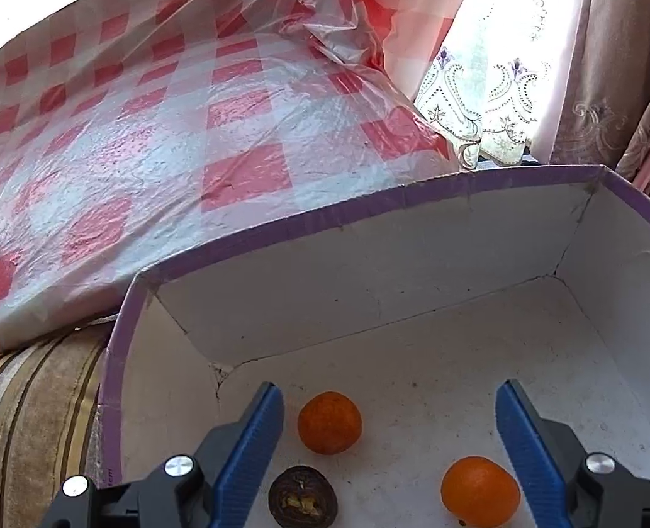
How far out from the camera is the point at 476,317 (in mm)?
274

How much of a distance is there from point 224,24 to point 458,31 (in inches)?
24.16

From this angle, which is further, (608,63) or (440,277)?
(608,63)

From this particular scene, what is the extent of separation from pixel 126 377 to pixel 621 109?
1087 mm

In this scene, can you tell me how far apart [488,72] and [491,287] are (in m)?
0.878

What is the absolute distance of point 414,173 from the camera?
218mm

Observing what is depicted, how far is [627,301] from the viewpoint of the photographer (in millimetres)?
212

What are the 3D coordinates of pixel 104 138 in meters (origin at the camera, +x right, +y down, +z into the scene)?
(-0.232, -0.130, 0.340)

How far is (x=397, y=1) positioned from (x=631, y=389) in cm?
40.2

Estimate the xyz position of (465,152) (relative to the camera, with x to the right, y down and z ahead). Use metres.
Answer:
(0.410, -0.340, 1.073)

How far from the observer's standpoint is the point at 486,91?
0.939m

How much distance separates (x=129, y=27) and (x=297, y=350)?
62.8 centimetres

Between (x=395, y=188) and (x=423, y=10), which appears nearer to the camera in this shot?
(x=395, y=188)

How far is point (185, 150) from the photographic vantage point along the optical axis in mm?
280

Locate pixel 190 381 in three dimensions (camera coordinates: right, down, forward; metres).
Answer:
(-0.088, 0.073, 0.230)

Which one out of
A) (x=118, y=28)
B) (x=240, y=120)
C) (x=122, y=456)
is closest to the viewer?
(x=122, y=456)

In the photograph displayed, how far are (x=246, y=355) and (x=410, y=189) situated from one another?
16.0 centimetres

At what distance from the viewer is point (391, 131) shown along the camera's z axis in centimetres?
24.9

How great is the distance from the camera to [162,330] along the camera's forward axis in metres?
0.204

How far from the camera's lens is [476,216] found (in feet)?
0.743

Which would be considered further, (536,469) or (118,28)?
(118,28)

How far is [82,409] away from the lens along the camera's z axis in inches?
6.45

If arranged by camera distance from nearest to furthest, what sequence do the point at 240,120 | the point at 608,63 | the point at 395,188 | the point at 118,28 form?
the point at 395,188 → the point at 240,120 → the point at 118,28 → the point at 608,63
